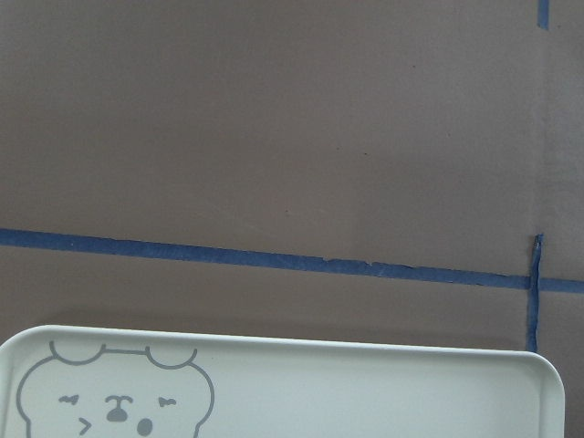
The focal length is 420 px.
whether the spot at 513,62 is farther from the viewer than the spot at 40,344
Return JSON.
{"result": true}
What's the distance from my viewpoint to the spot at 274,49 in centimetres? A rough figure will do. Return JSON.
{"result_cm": 30}
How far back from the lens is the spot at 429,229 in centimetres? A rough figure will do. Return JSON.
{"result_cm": 31}
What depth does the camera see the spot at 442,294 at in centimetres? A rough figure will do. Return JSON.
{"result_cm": 31}
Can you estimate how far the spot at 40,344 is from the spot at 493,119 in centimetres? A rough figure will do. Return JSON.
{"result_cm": 35}
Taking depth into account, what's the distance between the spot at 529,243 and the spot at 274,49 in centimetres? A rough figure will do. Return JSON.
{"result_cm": 24}
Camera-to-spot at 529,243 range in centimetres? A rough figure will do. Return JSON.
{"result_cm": 32}
